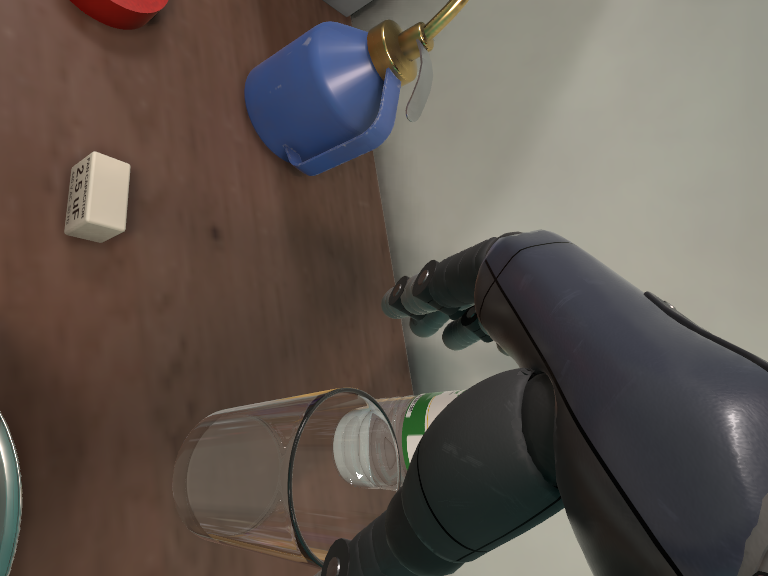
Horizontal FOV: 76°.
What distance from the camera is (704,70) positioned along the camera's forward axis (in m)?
0.33

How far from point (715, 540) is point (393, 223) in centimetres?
42.8

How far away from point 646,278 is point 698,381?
0.31 meters

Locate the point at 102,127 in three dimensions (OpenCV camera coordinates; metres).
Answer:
(-0.149, -0.085, 0.262)

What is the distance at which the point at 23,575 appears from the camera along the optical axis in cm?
19.8

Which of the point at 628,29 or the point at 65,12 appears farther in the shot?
the point at 628,29

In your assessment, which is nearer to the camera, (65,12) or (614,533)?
(614,533)

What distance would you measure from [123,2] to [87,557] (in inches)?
10.85

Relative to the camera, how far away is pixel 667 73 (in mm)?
345

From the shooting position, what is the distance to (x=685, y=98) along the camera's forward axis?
1.113 ft

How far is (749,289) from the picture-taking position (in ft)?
1.05

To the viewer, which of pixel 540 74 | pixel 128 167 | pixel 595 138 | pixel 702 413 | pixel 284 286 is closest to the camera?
pixel 702 413

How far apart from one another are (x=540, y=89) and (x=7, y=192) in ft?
1.18

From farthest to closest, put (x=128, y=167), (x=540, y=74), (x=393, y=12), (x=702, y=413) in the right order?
(x=393, y=12) → (x=540, y=74) → (x=128, y=167) → (x=702, y=413)

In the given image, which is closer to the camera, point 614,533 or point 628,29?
point 614,533

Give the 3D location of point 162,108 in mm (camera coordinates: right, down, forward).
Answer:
(-132, -107, 294)

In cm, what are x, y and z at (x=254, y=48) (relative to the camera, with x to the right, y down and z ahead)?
(-9.7, -17.9, 36.9)

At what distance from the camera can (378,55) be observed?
0.31m

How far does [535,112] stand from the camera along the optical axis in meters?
0.40

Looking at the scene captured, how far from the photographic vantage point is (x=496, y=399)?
9.8 cm

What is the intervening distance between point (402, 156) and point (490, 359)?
20.6cm

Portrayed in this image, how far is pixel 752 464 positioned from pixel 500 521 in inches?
1.91

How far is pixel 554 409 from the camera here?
0.300 feet
